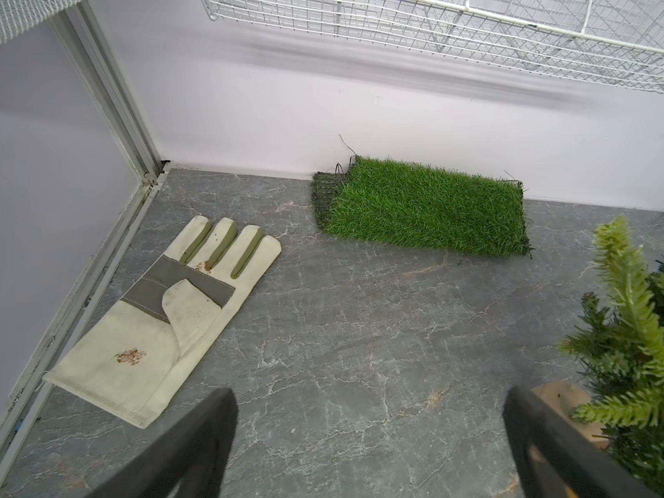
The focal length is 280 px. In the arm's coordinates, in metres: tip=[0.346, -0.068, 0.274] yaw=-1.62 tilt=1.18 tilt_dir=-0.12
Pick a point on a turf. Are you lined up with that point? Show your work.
Turf: pixel (411, 204)
Spot straight below the gripper: (321, 467)
Gap right in the picture ≈ 0.119 m
Gap up in the picture ≈ 0.340 m
Picture right, in the arm's axes = (cos(yaw), sin(yaw)) = (cos(-1.62), sin(-1.62)) = (-0.049, -0.999)
Picture up, in the arm's axes = (-sin(yaw), cos(yaw)) = (0.999, -0.049)
Move = gap right × picture right + gap up × picture up = 0.119 × (-0.049, -0.999) + 0.340 × (0.999, -0.049) = (0.334, -0.136) m
Goal = tip + move = (0.346, -0.068) + (0.334, -0.136) = (0.680, -0.204) m
Length of the move = √(0.334² + (-0.136)²) = 0.361 m
Lined up (within 0.02 m)? 0.361 ≥ 0.02, so no
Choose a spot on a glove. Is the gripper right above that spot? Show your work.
Glove: pixel (129, 364)
Spot straight below the gripper: (321, 467)
Gap right in the picture ≈ -0.221 m
Gap up in the picture ≈ 0.084 m
Picture right, in the arm's axes = (cos(yaw), sin(yaw)) = (cos(-1.62), sin(-1.62)) = (-0.049, -0.999)
Picture up, in the arm's axes = (-sin(yaw), cos(yaw)) = (0.999, -0.049)
Move = gap right × picture right + gap up × picture up = -0.221 × (-0.049, -0.999) + 0.084 × (0.999, -0.049) = (0.095, 0.217) m
Goal = tip + move = (0.346, -0.068) + (0.095, 0.217) = (0.441, 0.149) m
Length of the move = √(0.095² + 0.217²) = 0.237 m
Lined up (within 0.02 m)? 0.237 ≥ 0.02, so no
